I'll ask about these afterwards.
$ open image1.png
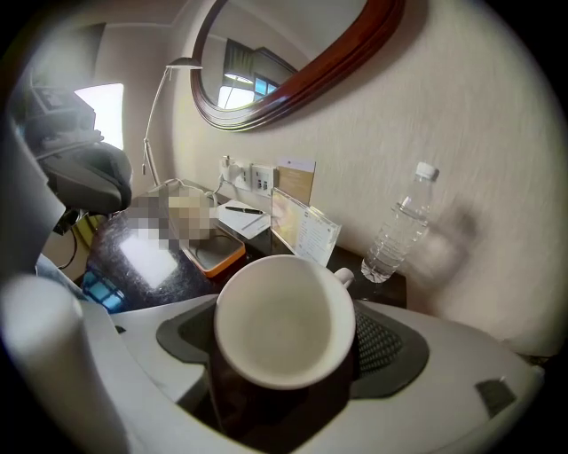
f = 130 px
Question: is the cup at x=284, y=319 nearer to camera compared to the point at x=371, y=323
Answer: No

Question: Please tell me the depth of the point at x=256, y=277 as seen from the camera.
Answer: 4 inches

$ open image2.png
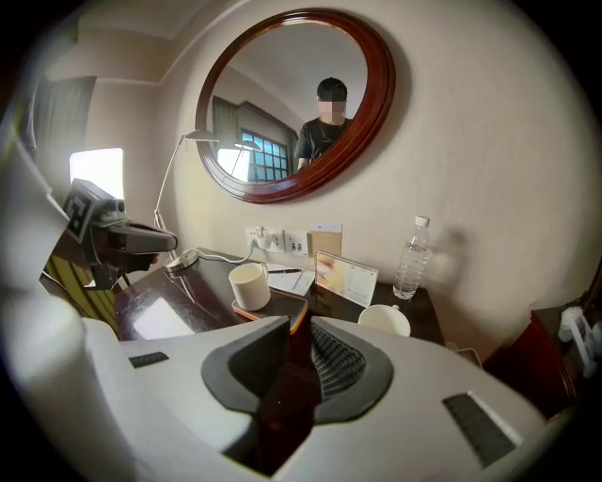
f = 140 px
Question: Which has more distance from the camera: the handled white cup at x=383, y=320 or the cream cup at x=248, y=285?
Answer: The cream cup

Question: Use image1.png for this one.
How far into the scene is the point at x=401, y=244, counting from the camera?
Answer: 7 inches

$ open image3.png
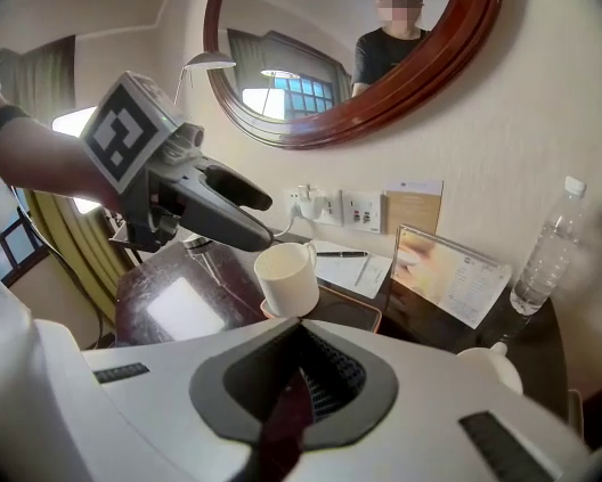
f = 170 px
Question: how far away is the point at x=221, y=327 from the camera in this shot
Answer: 11 inches

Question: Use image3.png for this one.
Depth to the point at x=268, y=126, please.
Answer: 14 inches

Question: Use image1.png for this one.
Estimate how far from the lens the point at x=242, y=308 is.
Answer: 4 inches

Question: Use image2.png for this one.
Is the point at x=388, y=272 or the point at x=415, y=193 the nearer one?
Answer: The point at x=415, y=193

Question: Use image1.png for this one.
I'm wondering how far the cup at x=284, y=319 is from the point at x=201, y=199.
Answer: 10 inches

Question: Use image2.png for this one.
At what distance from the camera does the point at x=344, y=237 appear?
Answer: 16 inches

